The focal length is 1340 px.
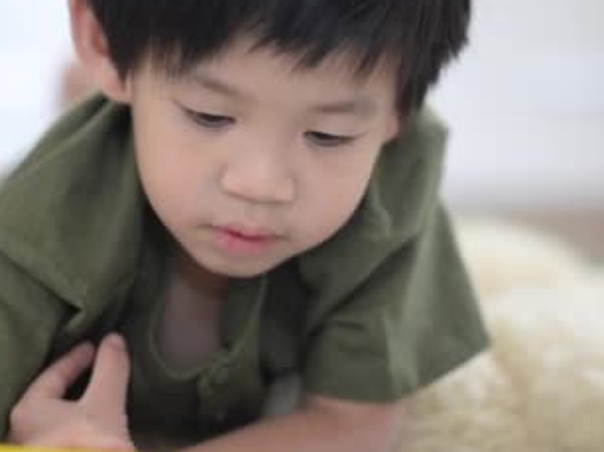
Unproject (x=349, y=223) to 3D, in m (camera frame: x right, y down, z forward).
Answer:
(0.03, 0.00, 0.87)

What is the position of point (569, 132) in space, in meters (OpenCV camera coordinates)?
(0.49, -0.17, 2.45)

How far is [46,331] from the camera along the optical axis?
2.60 ft

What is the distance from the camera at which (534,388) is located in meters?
0.94

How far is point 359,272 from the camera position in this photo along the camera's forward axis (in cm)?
86

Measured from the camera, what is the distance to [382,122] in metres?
0.78

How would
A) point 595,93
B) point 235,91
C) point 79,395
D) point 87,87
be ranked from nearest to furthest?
point 235,91 < point 79,395 < point 87,87 < point 595,93

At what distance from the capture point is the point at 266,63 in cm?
71

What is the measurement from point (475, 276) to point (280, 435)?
501mm

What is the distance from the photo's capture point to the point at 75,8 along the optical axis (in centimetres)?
84

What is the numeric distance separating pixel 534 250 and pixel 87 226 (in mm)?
640

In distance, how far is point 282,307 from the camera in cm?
91

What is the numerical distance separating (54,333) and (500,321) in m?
0.38

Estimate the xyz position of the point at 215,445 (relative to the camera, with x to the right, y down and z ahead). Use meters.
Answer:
(-0.05, 0.13, 0.81)

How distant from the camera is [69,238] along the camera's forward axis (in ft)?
2.69

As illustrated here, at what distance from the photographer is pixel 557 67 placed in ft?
8.05

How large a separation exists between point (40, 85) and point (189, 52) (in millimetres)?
1864

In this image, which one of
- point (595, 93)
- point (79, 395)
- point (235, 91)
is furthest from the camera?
point (595, 93)

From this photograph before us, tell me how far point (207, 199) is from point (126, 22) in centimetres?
12

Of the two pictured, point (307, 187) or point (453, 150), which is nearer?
point (307, 187)

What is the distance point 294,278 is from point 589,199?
1.62m

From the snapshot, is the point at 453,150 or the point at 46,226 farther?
the point at 453,150

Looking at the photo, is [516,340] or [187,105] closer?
[187,105]
